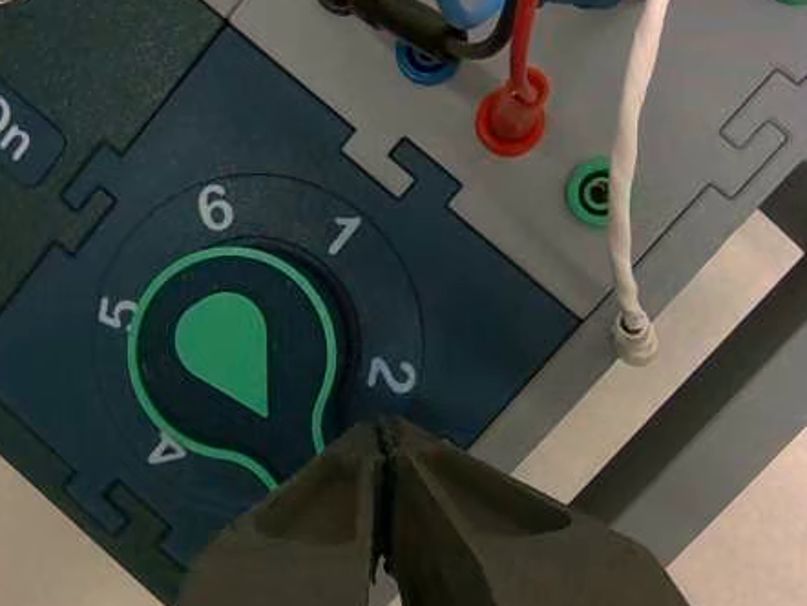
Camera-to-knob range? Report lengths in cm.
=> 15.1 cm.
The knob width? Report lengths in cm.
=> 4.1 cm.
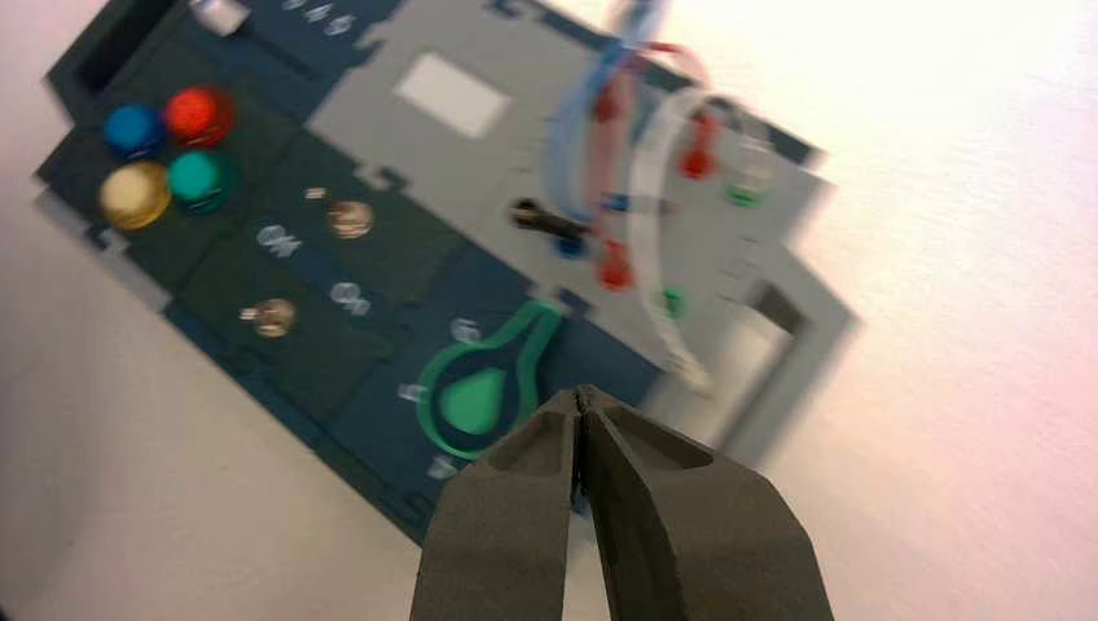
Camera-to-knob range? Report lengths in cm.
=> 20.0 cm.
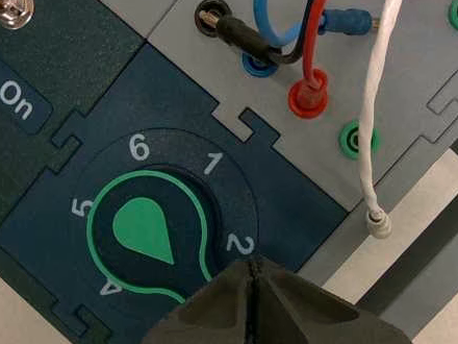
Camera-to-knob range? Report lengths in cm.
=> 14.9 cm.
